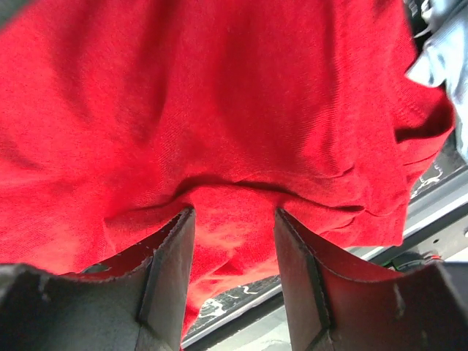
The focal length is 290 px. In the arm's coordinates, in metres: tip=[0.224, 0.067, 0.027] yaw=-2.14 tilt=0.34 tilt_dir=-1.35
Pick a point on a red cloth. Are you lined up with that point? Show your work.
Red cloth: pixel (235, 109)
Going straight down, the gripper lands at: (233, 215)
Offset right in the picture: about 0.002 m
Offset up in the picture: about 0.056 m
Picture right, in the arm's axes = (cos(yaw), sin(yaw)) = (cos(-2.14), sin(-2.14)) = (-0.539, -0.842)
Picture up, in the arm's axes = (-sin(yaw), cos(yaw)) = (0.842, -0.539)
Move = offset right * picture right + offset up * picture up = 0.002 * (-0.539, -0.842) + 0.056 * (0.842, -0.539) = (0.046, -0.032) m
Goal = tip + move = (0.224, 0.067) + (0.046, -0.032) = (0.270, 0.035) m
Length of the move = sqrt(0.046^2 + (-0.032)^2) = 0.056 m
Lined up (within 0.02 m)? 0.056 >= 0.02, so no
